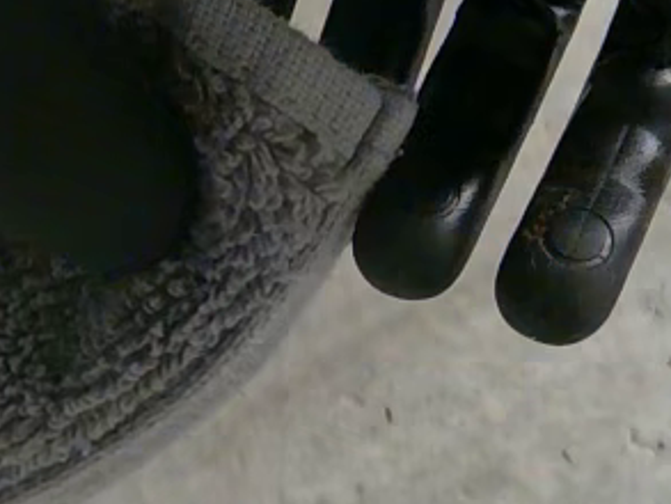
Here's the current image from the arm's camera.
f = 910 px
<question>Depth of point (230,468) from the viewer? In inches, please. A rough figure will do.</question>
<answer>25in.</answer>
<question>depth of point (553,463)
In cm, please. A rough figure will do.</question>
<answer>62cm.</answer>
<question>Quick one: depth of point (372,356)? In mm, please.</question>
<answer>654mm.</answer>
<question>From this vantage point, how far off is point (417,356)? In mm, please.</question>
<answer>651mm.</answer>
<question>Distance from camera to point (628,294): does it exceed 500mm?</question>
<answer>Yes.</answer>
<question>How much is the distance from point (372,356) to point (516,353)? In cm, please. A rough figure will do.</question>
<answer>10cm.</answer>
